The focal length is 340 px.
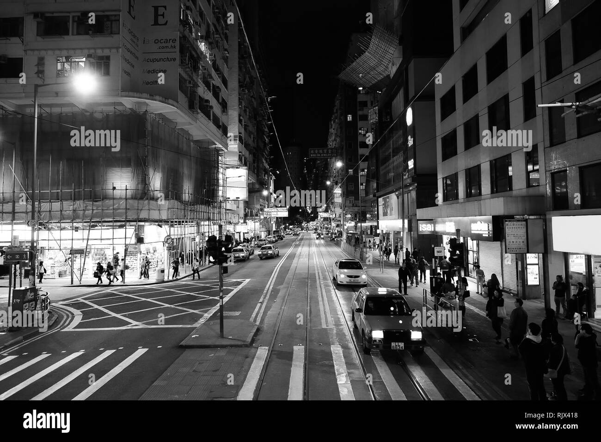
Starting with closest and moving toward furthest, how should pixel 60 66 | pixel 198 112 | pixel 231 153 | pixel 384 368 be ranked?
pixel 384 368 → pixel 60 66 → pixel 198 112 → pixel 231 153

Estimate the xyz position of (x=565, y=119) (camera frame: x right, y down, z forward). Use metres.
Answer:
(9.90, -3.79, 12.80)

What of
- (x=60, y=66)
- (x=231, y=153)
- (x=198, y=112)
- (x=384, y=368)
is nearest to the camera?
(x=384, y=368)

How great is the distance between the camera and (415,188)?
32156 mm

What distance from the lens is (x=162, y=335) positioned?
11.7 metres

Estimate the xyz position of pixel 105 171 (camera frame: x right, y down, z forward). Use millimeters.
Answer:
(-15464, -3926, 27156)

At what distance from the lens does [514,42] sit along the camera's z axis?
1636 centimetres

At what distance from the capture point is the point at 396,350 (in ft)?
31.2

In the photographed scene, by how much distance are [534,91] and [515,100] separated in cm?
123

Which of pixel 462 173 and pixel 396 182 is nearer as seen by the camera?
pixel 462 173

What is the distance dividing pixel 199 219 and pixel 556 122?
31084 mm

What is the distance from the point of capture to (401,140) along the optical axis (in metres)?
37.5

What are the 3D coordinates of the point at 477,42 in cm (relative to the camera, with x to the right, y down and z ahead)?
(1045, -1052, 2022)

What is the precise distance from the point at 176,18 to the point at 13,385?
1176 inches

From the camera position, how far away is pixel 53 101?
87.6 ft

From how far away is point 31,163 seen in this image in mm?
27766

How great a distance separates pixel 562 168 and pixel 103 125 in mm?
30315

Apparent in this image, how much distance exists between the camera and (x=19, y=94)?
26812 mm

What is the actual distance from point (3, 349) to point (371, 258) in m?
28.2

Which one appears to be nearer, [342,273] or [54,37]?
[342,273]

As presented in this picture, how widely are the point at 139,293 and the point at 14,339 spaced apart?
28.0 ft

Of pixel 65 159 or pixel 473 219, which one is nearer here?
pixel 473 219

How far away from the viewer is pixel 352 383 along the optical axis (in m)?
7.59
